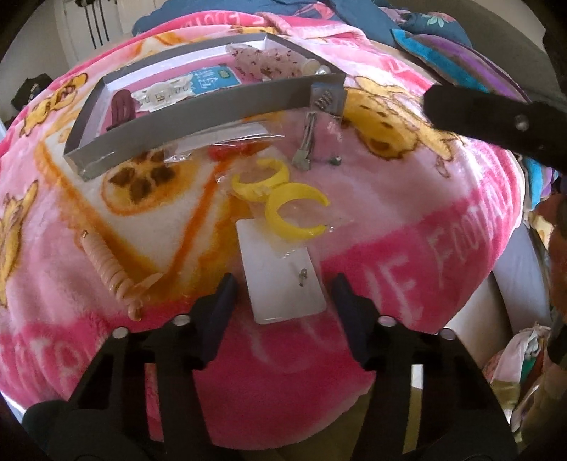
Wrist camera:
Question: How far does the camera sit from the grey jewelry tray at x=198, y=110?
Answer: 162 millimeters

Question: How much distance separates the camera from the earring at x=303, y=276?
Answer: 116 millimeters

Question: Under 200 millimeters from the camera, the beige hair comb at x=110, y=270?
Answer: Yes

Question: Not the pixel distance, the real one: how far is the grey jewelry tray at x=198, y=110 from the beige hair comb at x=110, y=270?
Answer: 145 millimeters

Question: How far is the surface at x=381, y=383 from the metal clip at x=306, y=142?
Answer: 148 millimeters

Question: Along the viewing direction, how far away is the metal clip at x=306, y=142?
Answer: 149 millimeters

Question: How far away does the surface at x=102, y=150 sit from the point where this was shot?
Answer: 135 millimeters

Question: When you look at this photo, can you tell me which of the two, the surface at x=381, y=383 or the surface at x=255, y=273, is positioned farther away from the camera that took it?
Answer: The surface at x=255, y=273

